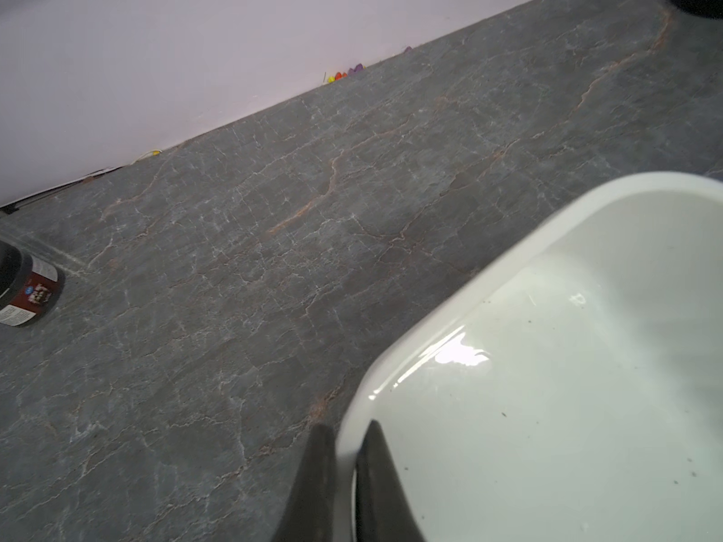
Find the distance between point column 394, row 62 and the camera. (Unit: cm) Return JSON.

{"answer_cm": 38.9}

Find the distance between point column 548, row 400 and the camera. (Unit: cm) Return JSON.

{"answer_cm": 15.2}

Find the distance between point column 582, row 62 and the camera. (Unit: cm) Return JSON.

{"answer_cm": 33.8}

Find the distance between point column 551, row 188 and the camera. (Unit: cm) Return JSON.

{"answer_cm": 27.5}

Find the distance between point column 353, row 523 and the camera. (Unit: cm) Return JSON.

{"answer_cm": 6.1}

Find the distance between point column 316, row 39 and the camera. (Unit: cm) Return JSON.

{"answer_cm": 37.6}

